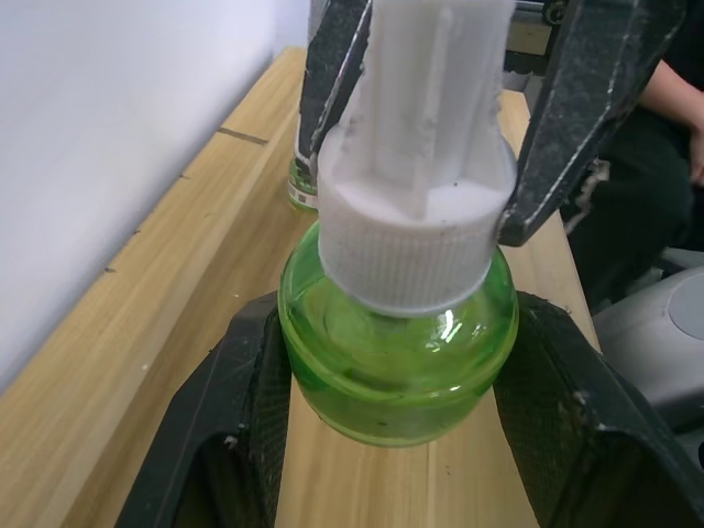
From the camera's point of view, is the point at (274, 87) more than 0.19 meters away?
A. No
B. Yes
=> B
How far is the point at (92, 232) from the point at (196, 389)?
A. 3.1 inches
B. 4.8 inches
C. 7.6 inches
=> C
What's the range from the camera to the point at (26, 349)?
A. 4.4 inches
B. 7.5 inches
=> B
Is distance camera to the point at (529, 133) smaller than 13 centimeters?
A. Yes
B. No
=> A
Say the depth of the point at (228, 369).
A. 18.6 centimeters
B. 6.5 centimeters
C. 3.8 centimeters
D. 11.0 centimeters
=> B
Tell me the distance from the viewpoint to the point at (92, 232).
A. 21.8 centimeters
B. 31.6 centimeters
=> A
